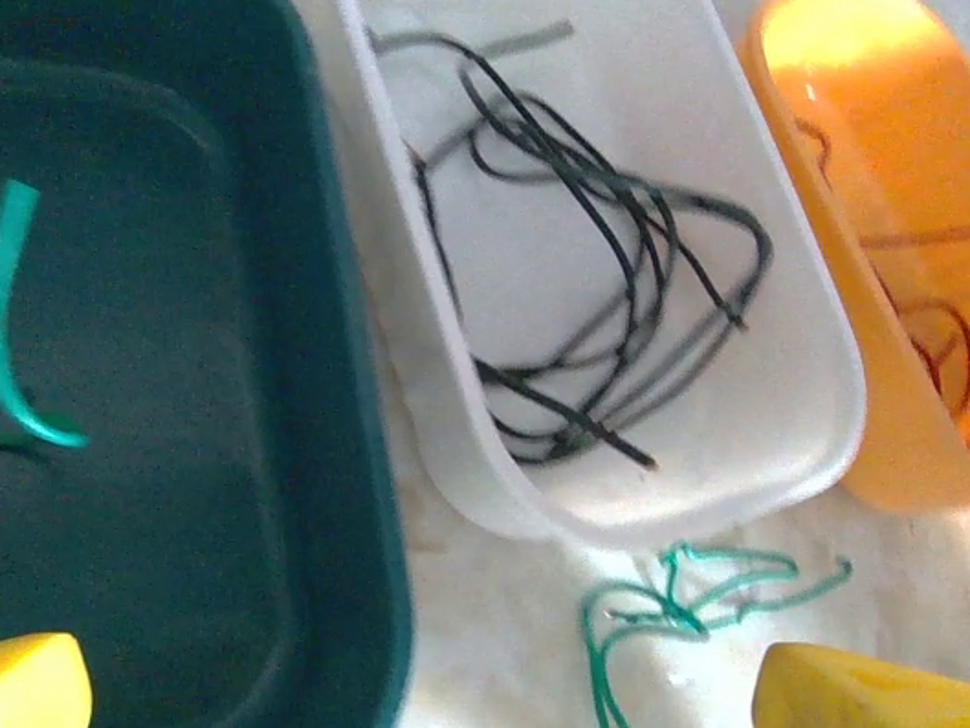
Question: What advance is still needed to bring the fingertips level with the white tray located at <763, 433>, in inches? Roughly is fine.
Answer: Around 7in to go.

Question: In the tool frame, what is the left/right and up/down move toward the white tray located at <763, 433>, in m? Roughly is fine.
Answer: Go 0.13m right and 0.05m down.

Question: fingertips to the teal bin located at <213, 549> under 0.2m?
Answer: yes

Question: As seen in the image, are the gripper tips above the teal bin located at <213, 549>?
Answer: No.

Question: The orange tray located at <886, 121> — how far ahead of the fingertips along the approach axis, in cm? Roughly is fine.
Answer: Looks like 34cm.

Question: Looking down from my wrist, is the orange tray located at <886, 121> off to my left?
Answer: no

